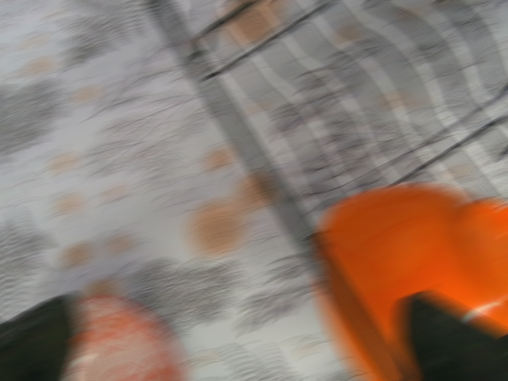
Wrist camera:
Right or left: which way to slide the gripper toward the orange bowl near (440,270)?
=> Right, as far as I can tell.
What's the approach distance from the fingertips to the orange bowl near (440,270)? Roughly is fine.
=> Approximately 4 cm.
